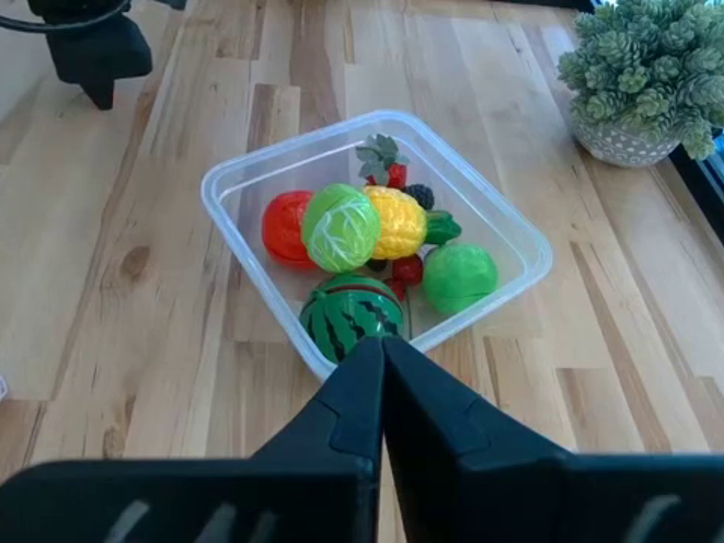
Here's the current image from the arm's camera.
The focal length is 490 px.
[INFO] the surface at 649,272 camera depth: 17 inches
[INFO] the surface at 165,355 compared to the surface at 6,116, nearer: The surface at 165,355
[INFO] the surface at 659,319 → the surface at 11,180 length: 21 inches
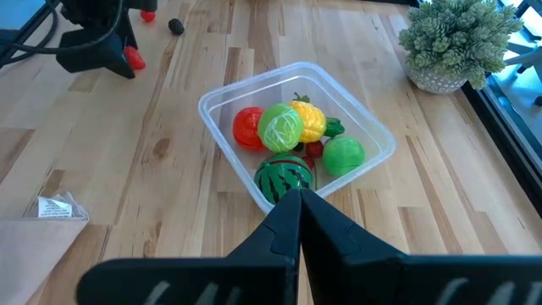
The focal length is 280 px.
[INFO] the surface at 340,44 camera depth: 22 inches
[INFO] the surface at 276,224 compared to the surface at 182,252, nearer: The surface at 276,224
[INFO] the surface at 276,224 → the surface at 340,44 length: 22 inches
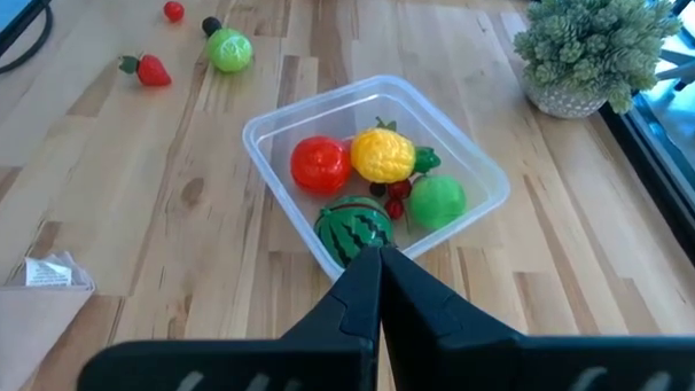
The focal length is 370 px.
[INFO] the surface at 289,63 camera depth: 20 inches
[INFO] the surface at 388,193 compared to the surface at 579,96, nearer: The surface at 388,193
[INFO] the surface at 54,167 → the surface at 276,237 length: 9 inches
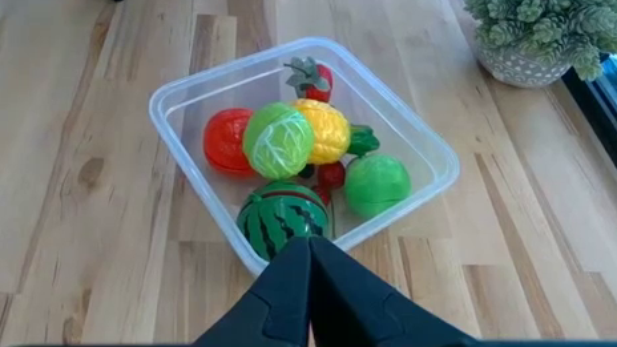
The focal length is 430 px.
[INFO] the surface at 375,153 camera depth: 15 inches
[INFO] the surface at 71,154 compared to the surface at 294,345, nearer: The surface at 294,345
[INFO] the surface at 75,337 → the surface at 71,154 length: 6 inches
